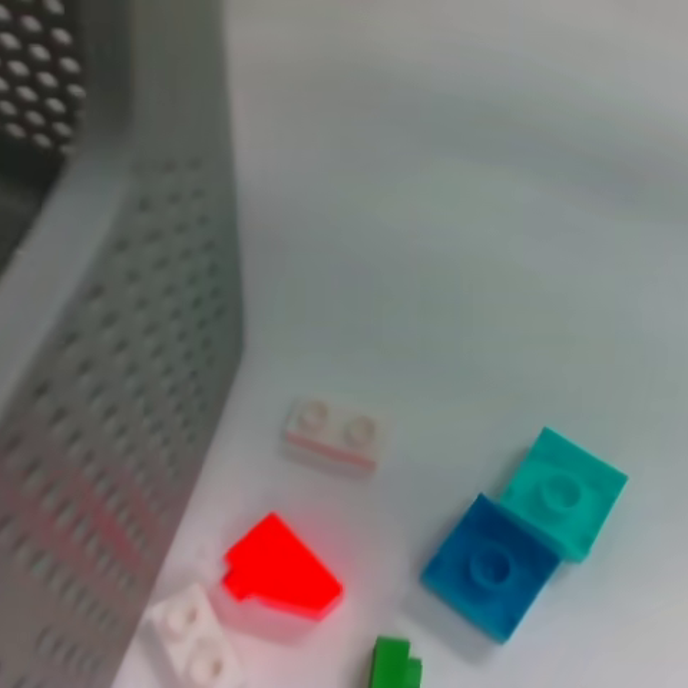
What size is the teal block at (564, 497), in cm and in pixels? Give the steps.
Physical span ≈ 3.2 cm
Opposite edges: (517, 469), (604, 522)
Span in pixels = √((604 − 517)² + (522 − 469)²) = 102 px
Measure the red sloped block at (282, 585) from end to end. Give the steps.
Physical span ≈ 3.1 cm
Opposite edges: (240, 540), (314, 618)
Span in pixels = √((314 − 240)² + (618 − 540)²) = 108 px
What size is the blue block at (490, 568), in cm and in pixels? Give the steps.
Physical span ≈ 3.1 cm
Opposite edges: (449, 537), (533, 600)
Span in pixels = √((533 − 449)² + (600 − 537)²) = 105 px
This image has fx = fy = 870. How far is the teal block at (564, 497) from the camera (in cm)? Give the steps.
Depth = focal length × physical span / span in pixels = 870 × 3.2 / 102 = 27.3 cm
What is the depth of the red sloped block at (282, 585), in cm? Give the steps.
Depth = focal length × physical span / span in pixels = 870 × 3.1 / 108 = 25.0 cm
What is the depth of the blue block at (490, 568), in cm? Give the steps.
Depth = focal length × physical span / span in pixels = 870 × 3.1 / 105 = 25.7 cm
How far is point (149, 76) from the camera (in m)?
0.142
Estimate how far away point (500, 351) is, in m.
0.313
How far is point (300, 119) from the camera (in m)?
0.356
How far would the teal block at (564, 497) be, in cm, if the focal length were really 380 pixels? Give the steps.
Depth = focal length × physical span / span in pixels = 380 × 3.2 / 102 = 11.9 cm
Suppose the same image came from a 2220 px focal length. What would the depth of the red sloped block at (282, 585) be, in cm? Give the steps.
Depth = focal length × physical span / span in pixels = 2220 × 3.1 / 108 = 63.7 cm
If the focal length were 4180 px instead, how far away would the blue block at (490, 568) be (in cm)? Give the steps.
Depth = focal length × physical span / span in pixels = 4180 × 3.1 / 105 = 123.4 cm
